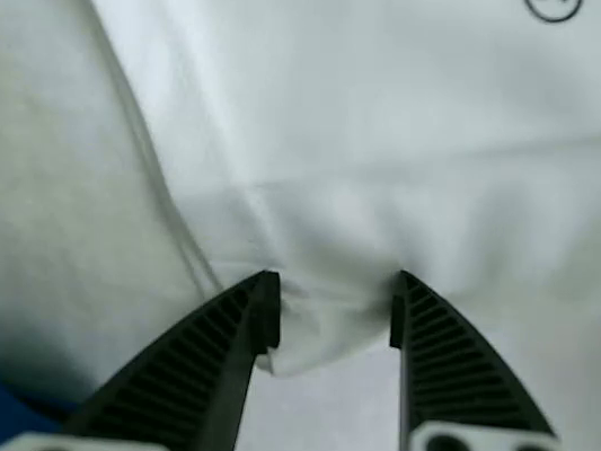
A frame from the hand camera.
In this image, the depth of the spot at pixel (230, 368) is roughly 97 mm.
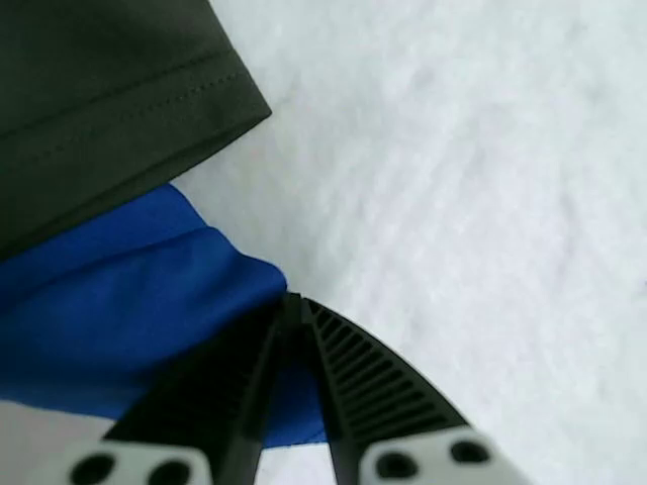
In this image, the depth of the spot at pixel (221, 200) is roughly 126 mm.
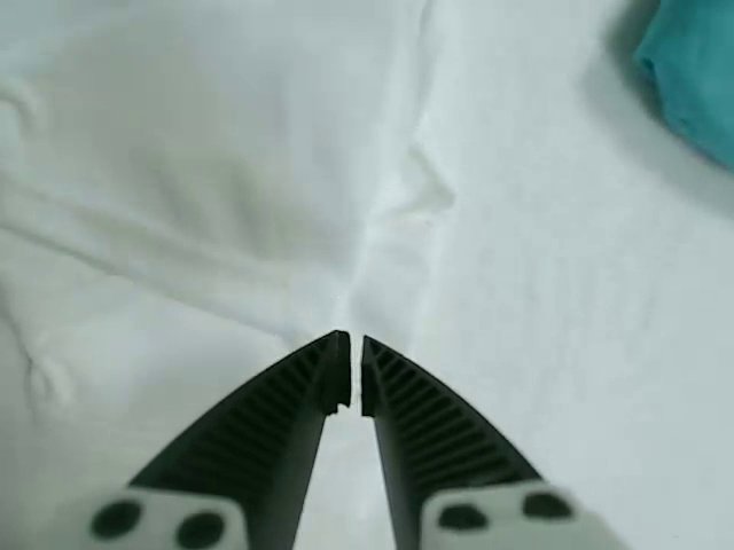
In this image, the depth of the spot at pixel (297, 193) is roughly 166 mm.
